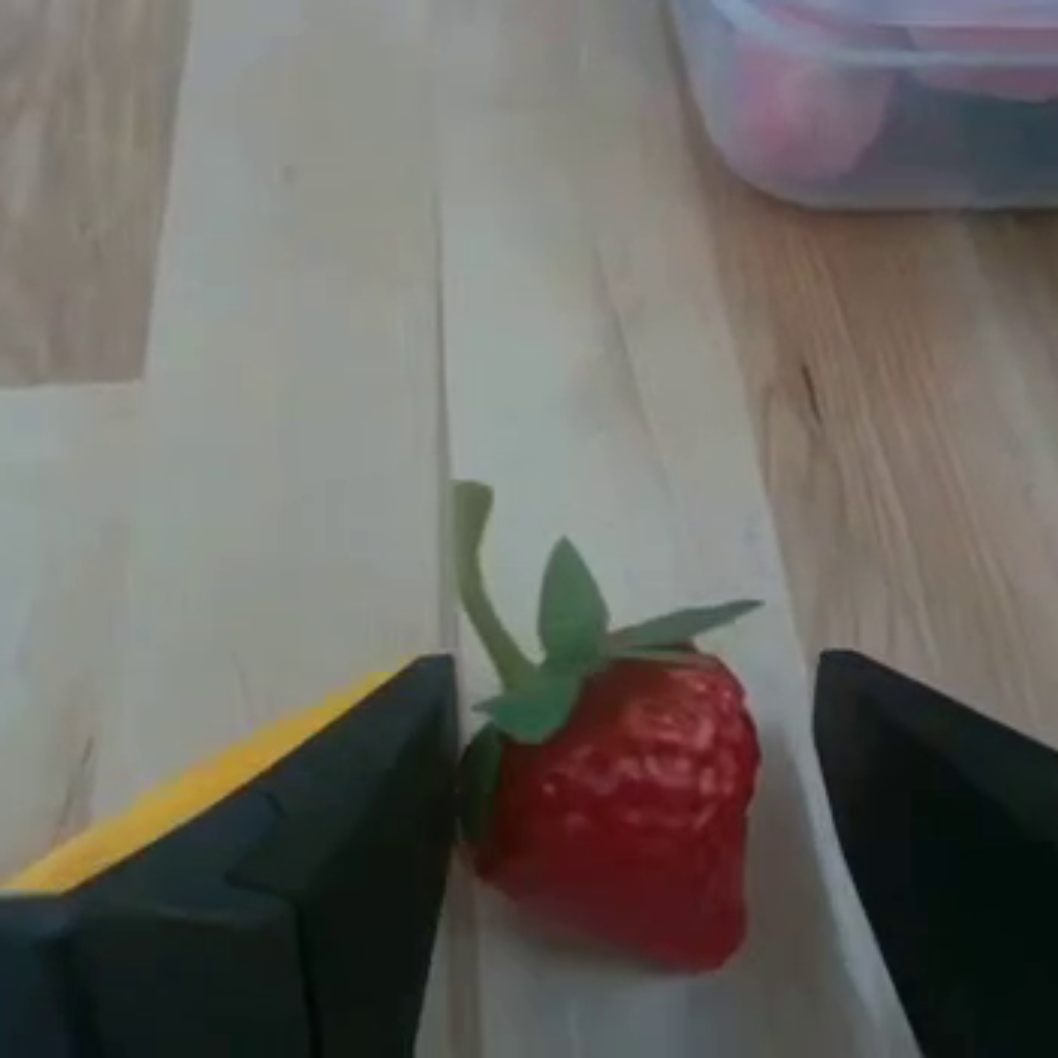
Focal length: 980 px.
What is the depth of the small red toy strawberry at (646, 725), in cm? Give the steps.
Physical size ≈ 2.7 cm
Opposite edges: (481, 729), (755, 724)
Size in the image = √((755 - 481)² + (729 - 724)²) = 274 px
Distance = focal length · physical size / size in the image = 980 · 2.7 / 274 = 9.7 cm
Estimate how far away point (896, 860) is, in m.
0.09
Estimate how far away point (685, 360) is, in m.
0.15
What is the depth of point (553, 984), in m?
0.11
